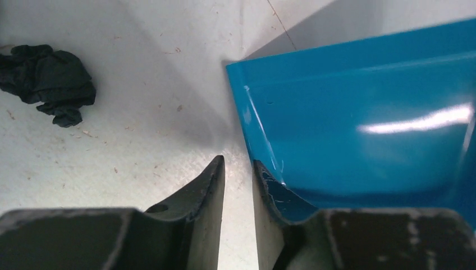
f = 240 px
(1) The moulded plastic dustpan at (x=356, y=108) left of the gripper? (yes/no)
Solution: no
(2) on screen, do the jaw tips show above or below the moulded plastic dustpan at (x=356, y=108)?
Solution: below
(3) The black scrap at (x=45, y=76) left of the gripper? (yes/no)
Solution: yes
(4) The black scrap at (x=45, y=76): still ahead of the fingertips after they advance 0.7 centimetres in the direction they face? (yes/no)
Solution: yes
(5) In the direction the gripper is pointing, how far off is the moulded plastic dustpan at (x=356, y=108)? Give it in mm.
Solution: 26
